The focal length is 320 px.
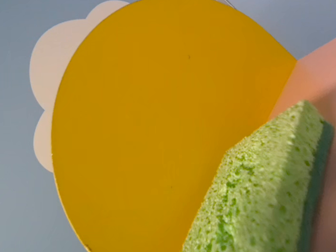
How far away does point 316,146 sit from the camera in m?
0.144

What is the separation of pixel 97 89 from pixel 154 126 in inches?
1.62

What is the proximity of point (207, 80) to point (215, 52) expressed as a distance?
0.023 metres

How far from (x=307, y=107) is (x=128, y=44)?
12.0 centimetres

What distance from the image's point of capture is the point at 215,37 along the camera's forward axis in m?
0.237

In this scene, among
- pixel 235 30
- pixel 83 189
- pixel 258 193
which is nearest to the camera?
pixel 258 193

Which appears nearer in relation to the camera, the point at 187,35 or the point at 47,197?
the point at 187,35

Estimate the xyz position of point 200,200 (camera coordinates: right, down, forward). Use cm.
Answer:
(2.2, 4.3, 20.3)

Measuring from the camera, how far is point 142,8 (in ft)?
0.733

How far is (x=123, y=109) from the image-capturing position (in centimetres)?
20.4

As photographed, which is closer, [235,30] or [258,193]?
[258,193]

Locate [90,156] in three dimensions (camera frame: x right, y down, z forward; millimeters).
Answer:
(-43, 15, 192)

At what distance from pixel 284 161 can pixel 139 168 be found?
0.093 metres

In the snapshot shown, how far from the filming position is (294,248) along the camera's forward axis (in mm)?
117

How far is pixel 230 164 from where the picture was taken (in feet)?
0.595

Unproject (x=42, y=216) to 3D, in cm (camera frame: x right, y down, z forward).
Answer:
(-17.1, 11.7, 47.5)

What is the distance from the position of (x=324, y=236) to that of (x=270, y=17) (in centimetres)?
43.3

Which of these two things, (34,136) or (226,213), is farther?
(34,136)

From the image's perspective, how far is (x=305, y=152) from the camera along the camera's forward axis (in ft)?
0.456

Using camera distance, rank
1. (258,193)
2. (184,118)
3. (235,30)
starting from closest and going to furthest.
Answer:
1. (258,193)
2. (184,118)
3. (235,30)

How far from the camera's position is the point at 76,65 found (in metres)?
0.201

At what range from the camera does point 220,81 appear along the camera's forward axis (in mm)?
230

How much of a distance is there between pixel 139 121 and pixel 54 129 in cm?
4.9
